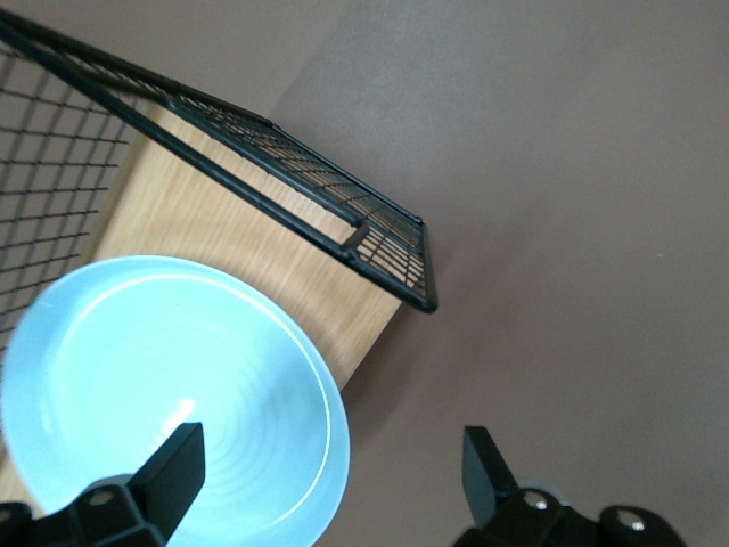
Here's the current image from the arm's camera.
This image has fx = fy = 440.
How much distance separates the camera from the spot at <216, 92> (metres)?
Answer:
0.360
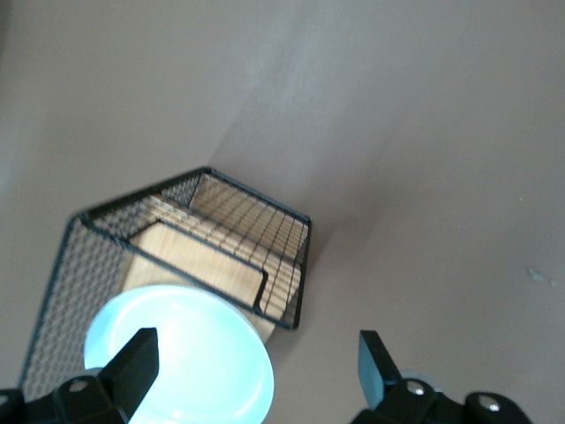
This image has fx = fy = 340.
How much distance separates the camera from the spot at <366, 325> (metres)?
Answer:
0.486
